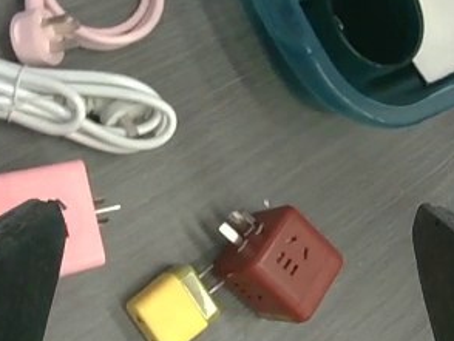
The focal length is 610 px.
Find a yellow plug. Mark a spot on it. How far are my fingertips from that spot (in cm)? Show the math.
Where the fingertips would meet: at (238, 213), depth ≈ 14.9 cm
Yellow plug: at (169, 309), depth ≈ 37.4 cm
Ahead = object depth − fingertip depth = 37.4 − 14.9 = 22.5 cm
Right of the fingertips ≈ -4.8 cm
Down from the fingertips ≈ 8.7 cm
Straight-line distance = √(ahead² + right² + down²) = √(22.5² + (-4.8)² + 8.7²) = 24.6 cm
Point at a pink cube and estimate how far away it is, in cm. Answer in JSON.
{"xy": [76, 190], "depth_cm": 32.9}
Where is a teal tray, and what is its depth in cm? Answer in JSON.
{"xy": [274, 13], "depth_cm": 40.6}
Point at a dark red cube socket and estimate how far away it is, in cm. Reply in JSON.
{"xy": [281, 264], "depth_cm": 38.5}
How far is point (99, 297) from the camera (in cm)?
38.1
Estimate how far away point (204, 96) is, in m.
0.449
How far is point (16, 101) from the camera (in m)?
0.353
